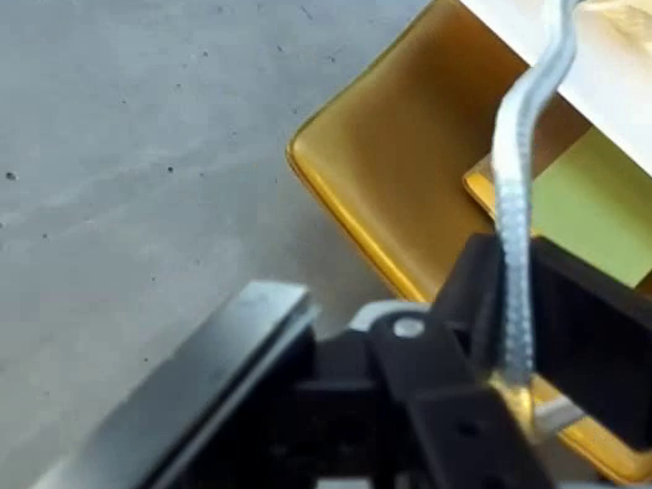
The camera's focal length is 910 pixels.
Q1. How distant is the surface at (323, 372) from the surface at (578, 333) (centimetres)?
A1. The distance is about 5.0 cm.

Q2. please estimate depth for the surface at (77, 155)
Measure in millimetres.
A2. It's about 738 mm away.

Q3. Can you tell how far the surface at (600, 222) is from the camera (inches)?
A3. 27.8 in.

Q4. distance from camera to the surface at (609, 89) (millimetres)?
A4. 689 mm.

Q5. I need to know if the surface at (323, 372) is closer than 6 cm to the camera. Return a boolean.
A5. false

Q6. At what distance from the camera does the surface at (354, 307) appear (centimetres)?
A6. Its depth is about 84.5 cm.

